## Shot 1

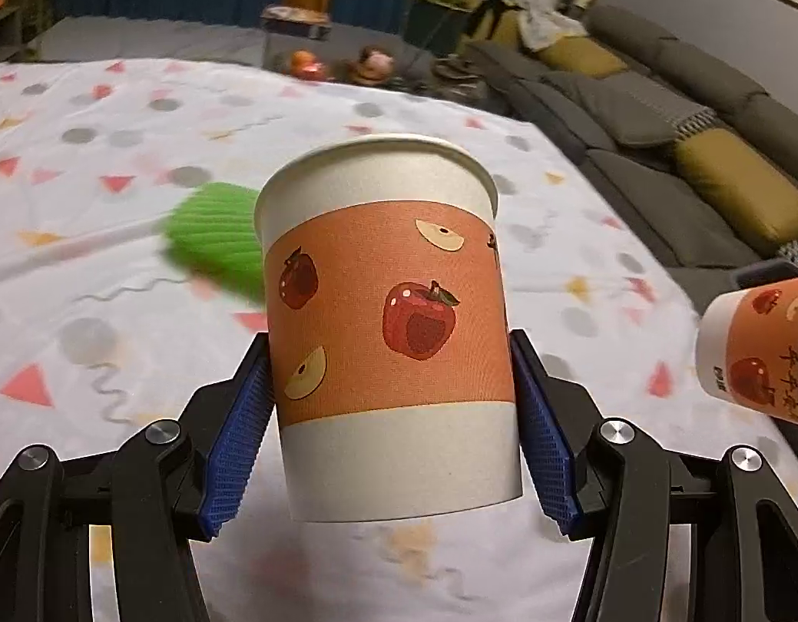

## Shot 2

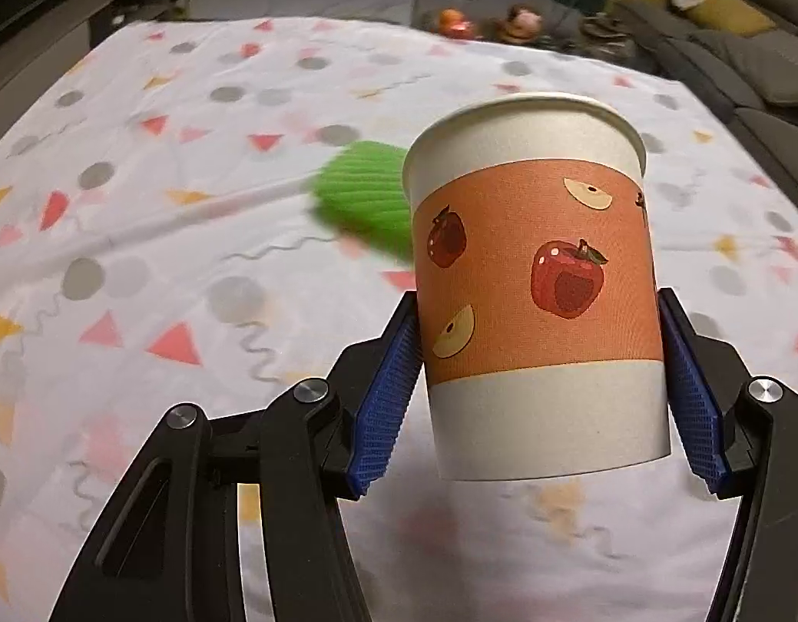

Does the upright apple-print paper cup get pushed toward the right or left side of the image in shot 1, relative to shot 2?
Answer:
left
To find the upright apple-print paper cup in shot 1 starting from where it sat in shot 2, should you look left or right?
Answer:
left
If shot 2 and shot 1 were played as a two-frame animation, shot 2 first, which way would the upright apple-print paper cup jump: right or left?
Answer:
left
